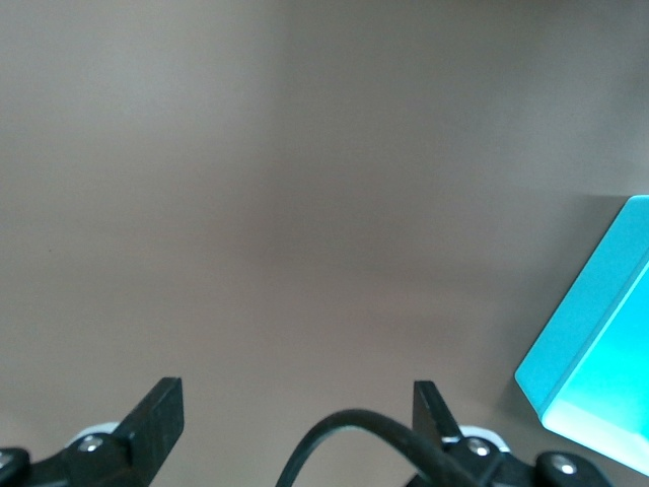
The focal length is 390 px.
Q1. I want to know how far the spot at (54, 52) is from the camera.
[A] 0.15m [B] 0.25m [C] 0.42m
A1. C

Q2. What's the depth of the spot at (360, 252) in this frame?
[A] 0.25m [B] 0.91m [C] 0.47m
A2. C

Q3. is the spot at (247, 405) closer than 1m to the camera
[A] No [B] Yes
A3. B

